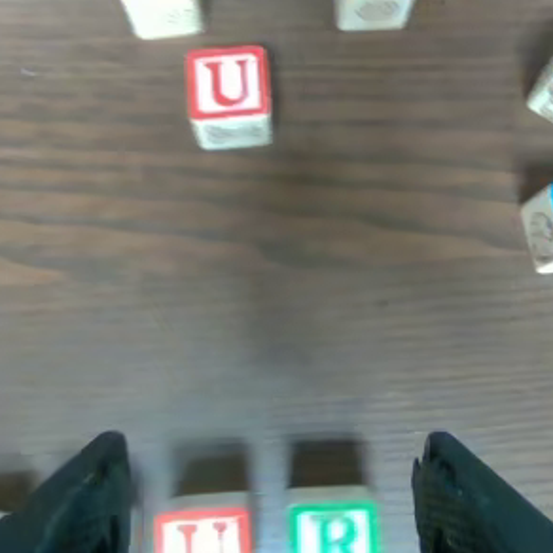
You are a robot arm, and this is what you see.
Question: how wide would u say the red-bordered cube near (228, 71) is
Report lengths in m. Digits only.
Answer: 0.031

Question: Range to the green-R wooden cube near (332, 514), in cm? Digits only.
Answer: 20.5

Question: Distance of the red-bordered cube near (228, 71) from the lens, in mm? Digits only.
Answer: 239

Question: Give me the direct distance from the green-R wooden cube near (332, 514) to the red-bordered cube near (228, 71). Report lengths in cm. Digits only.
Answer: 16.6

